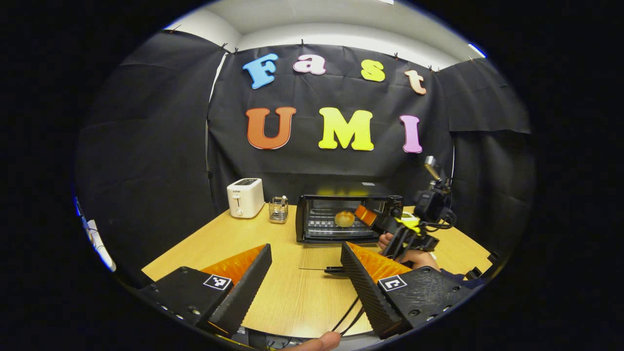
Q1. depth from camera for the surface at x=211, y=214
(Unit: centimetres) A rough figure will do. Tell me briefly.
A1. The surface at x=211, y=214 sits about 84 cm away.

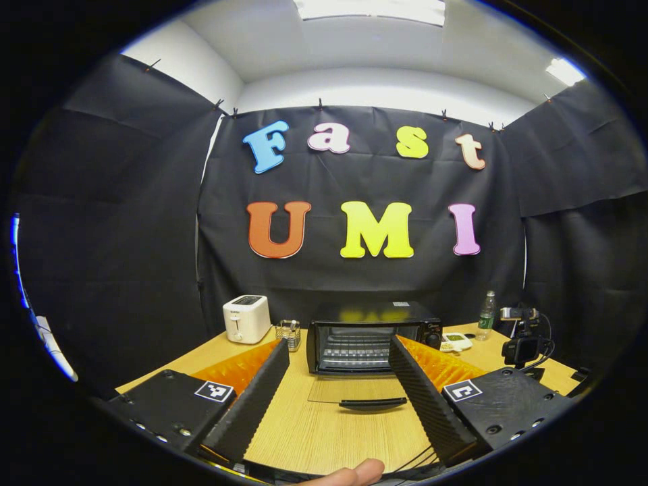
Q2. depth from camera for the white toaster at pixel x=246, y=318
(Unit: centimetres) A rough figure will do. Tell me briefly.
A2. The white toaster at pixel x=246, y=318 sits about 60 cm away.

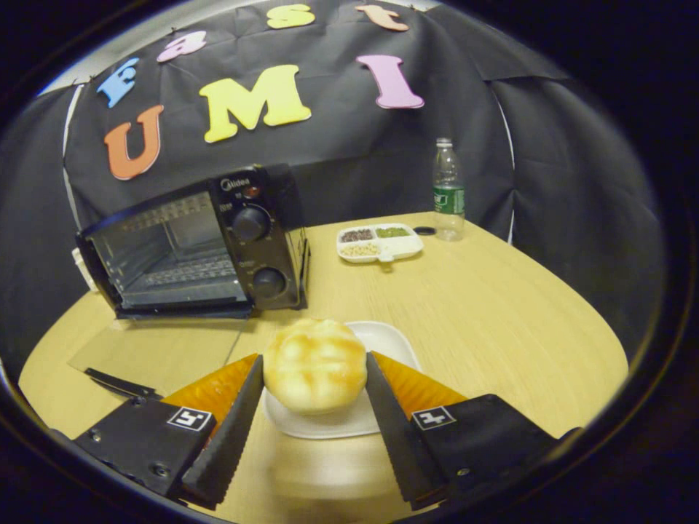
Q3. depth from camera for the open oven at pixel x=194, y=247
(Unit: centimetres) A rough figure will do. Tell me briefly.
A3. The open oven at pixel x=194, y=247 sits about 42 cm away.

